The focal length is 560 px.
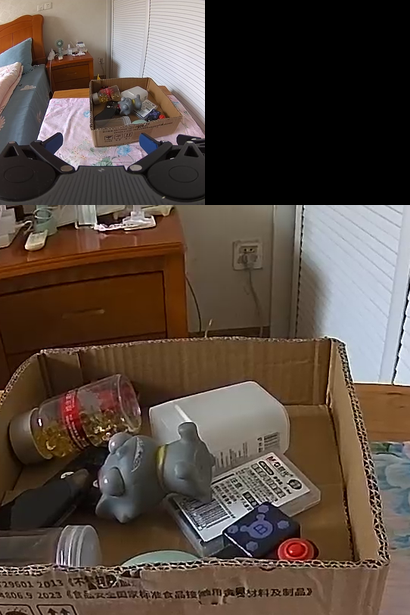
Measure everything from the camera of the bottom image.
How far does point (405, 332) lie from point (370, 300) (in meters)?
0.225

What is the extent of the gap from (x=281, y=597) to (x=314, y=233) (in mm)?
1264

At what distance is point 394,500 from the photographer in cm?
38.3

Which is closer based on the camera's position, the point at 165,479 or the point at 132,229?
the point at 165,479

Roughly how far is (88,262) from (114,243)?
72mm

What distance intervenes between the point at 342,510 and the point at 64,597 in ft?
0.609

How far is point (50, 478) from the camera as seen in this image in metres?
0.387

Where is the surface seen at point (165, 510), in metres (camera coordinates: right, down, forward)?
(-0.026, 0.064, 0.360)

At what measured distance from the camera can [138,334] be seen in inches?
49.62

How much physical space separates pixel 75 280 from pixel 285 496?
0.940m

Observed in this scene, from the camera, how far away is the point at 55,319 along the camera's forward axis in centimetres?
120.8

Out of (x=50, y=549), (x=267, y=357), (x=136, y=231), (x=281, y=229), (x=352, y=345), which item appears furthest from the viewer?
(x=281, y=229)

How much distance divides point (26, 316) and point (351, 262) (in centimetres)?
68.9

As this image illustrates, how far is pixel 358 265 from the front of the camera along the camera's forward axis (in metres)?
1.073

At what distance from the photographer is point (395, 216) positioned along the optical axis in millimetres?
854

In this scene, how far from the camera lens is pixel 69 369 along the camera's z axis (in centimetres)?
46.6

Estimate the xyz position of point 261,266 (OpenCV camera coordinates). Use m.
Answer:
(0.154, -0.424, 1.616)

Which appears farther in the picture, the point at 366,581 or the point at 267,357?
the point at 267,357

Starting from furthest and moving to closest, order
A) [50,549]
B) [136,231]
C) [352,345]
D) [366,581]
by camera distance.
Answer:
1. [136,231]
2. [352,345]
3. [50,549]
4. [366,581]

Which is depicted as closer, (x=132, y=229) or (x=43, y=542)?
(x=43, y=542)

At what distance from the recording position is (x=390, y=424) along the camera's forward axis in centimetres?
46.7

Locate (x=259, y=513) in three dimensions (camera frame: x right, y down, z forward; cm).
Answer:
(3.1, 5.9, 31.8)

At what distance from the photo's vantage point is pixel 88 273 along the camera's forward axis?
1159 millimetres
